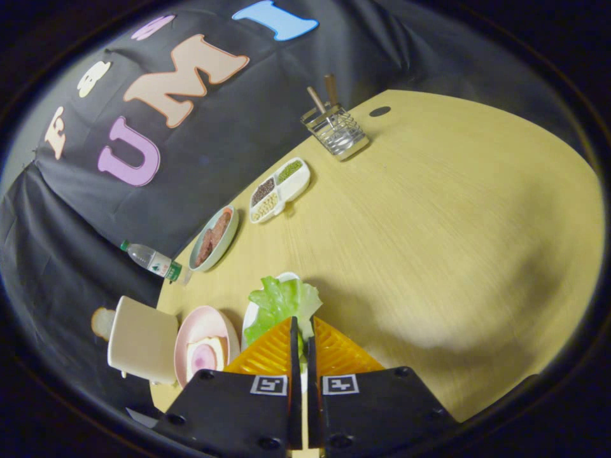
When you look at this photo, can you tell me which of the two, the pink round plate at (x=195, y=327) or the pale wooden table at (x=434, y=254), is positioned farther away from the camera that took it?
the pink round plate
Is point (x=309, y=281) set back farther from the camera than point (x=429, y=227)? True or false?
true
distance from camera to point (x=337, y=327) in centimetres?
17.5 centimetres
